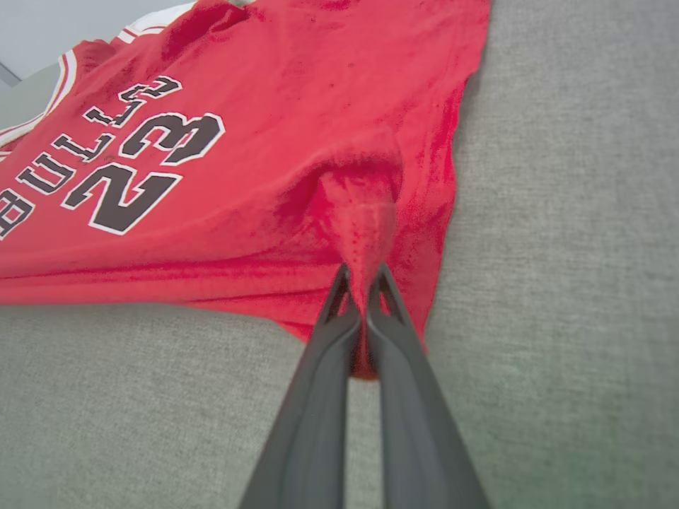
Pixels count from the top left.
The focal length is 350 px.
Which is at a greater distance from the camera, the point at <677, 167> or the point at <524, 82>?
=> the point at <524, 82>
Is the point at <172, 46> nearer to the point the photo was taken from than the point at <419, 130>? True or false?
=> false
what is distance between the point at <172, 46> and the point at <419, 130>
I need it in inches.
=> 10 in
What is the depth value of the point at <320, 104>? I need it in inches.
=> 7 in
